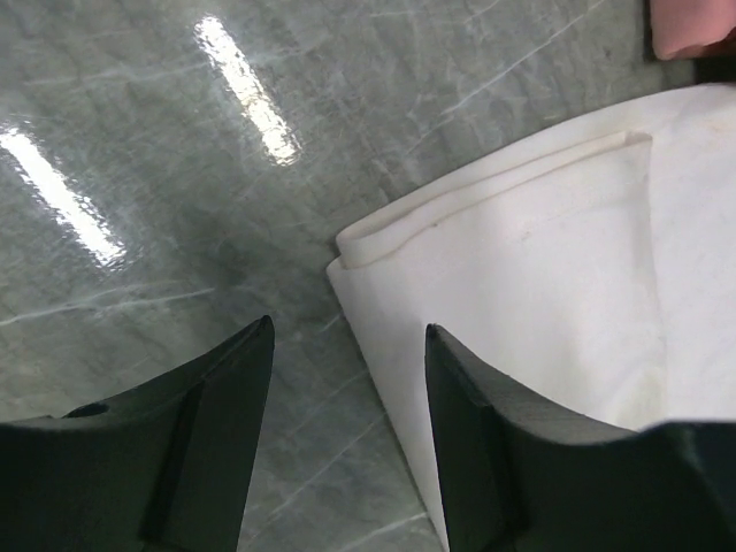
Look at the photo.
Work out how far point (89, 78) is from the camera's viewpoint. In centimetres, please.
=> 12.9 cm
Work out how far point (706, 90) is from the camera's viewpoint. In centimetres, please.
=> 18.9 cm
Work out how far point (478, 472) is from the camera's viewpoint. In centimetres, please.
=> 7.8 cm
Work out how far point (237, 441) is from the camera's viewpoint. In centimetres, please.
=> 11.0 cm
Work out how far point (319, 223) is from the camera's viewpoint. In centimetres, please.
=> 15.9 cm
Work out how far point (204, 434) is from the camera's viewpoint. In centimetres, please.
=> 8.8 cm
